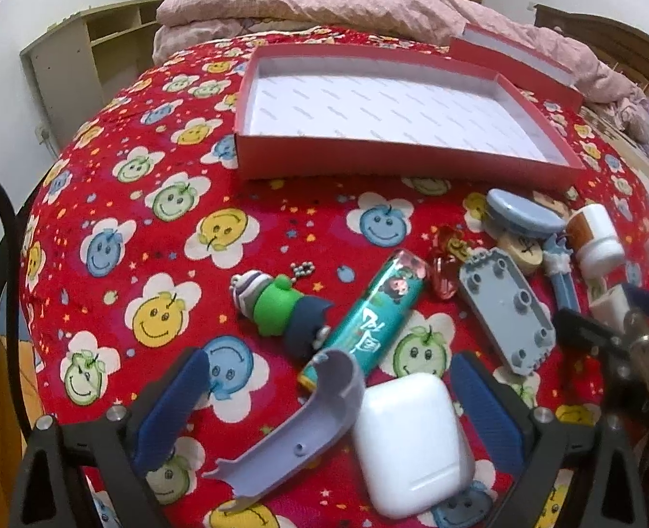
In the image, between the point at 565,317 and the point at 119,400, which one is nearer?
the point at 119,400

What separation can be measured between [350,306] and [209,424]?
0.08 metres

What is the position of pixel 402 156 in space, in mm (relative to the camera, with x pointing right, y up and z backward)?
(45, 62, -160)

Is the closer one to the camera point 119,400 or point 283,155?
point 119,400

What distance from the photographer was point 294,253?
0.15m

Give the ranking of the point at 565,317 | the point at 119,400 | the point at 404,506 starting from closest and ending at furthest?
the point at 404,506 < the point at 119,400 < the point at 565,317

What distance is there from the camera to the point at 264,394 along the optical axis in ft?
0.37

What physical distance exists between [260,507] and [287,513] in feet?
0.04

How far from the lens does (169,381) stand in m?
0.08

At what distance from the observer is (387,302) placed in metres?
0.13

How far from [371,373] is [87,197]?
21.4 centimetres

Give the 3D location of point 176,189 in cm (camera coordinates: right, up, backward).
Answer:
(-9.3, 4.7, -16.6)

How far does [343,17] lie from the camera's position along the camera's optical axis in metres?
0.57

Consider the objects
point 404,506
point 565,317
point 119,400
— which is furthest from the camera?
point 565,317

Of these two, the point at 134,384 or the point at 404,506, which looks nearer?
the point at 404,506

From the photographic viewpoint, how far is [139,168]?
17.5 centimetres

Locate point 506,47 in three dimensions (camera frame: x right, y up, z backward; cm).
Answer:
(40.4, 48.7, -43.2)

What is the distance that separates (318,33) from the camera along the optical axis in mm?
459

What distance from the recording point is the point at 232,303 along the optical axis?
133 mm

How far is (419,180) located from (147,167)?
19.0cm

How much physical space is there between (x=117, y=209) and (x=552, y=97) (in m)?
0.64

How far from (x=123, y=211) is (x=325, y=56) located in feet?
0.77

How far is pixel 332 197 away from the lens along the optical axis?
0.17 m
